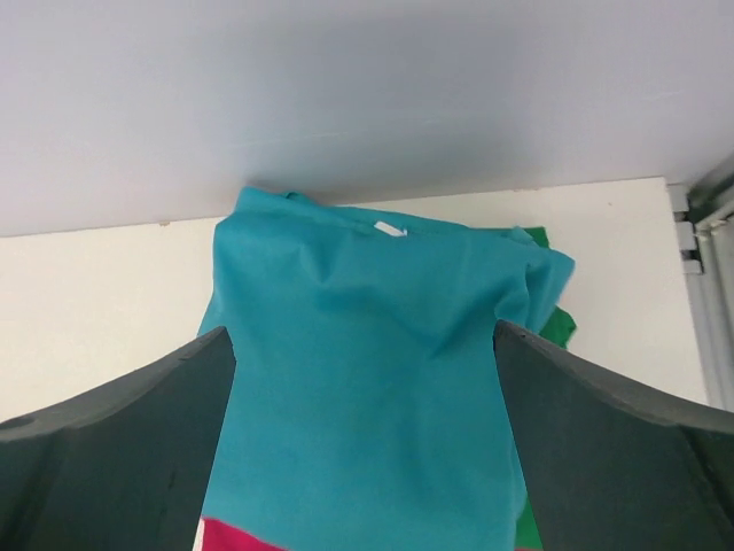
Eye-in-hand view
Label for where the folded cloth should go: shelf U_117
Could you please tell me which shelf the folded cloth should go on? Shelf U_117
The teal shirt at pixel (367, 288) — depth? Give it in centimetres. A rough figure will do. roughly 28cm
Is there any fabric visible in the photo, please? Yes
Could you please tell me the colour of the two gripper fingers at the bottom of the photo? Dark grey
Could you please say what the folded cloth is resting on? The folded cloth is resting on a white surface.
